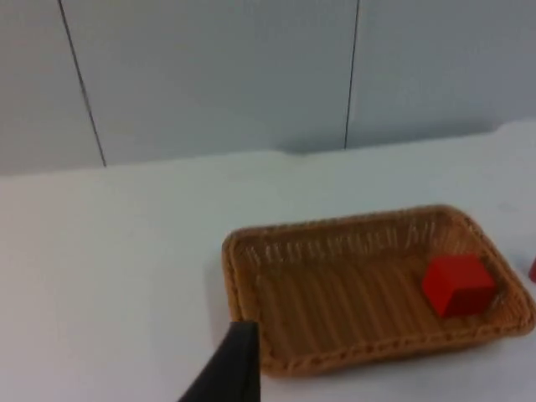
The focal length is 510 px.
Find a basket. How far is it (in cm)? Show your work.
Pixel: (244, 277)
Endpoints: (230, 307), (514, 273)
Apparent size = √((514 - 230)² + (307 - 273)²) = 286 px
Actual size ≈ 30.3 cm
Distance from the camera = focal length · actual size / apparent size = 510 · 30.3 / 286 = 54.0 cm
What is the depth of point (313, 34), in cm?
76.2
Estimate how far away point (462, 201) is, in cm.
76.7
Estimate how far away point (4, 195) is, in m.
0.78
